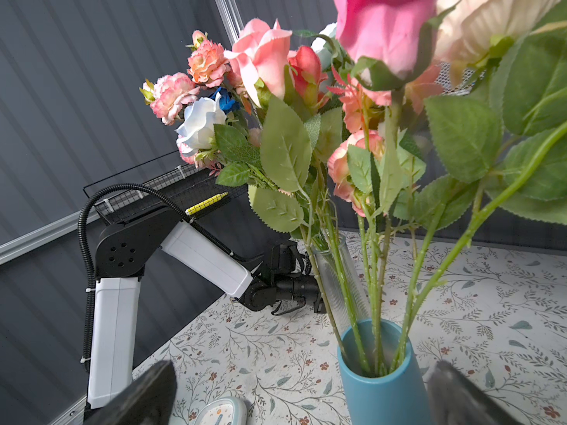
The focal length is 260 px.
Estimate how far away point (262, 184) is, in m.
0.233
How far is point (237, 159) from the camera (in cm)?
21.8
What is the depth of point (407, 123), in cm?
20.5
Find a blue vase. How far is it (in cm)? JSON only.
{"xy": [387, 401], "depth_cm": 22.6}
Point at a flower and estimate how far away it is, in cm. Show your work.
Location: (258, 55)
Edge pixels: (227, 58), (285, 65)
Apparent size = sqrt((285 - 227)^2 + (65 - 58)^2) = 58 px
Actual size: about 4.6 cm
Distance = focal length * actual size / apparent size = 260 * 4.6 / 58 = 20.6 cm
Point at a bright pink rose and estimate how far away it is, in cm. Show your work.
Location: (377, 26)
Edge pixels: (337, 38), (419, 38)
Apparent size = 419 - 337 = 82 px
Actual size: about 3.9 cm
Distance = focal length * actual size / apparent size = 260 * 3.9 / 82 = 12.4 cm
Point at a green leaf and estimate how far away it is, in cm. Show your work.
Location: (465, 125)
Edge pixels: (458, 96), (477, 179)
Apparent size = sqrt((477 - 458)^2 + (179 - 96)^2) = 85 px
Actual size: about 4.3 cm
Distance = focal length * actual size / apparent size = 260 * 4.3 / 85 = 13.2 cm
